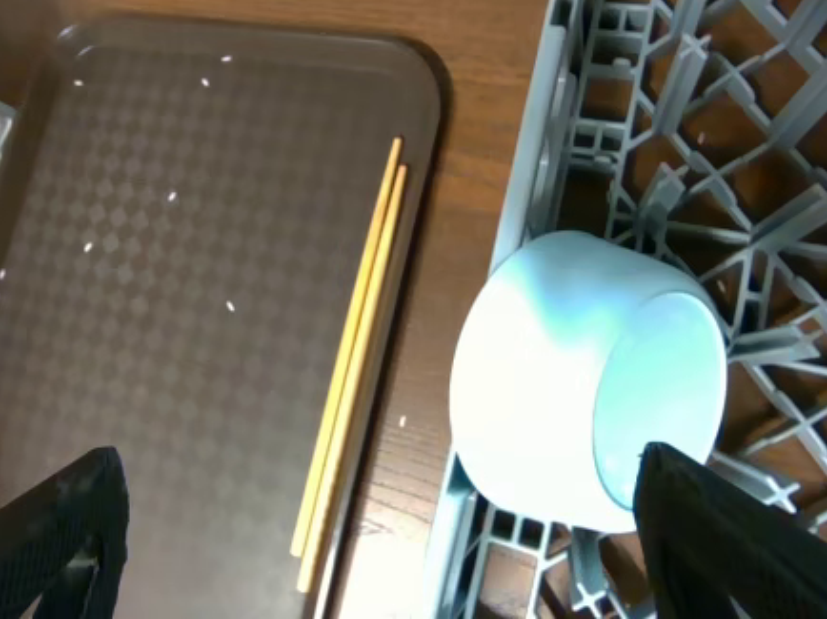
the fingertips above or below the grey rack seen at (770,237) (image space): below
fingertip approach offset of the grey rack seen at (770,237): 198 mm
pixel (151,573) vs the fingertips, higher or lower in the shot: lower
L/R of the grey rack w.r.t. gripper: right
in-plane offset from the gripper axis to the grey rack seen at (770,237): 178 mm to the right / 33 mm down
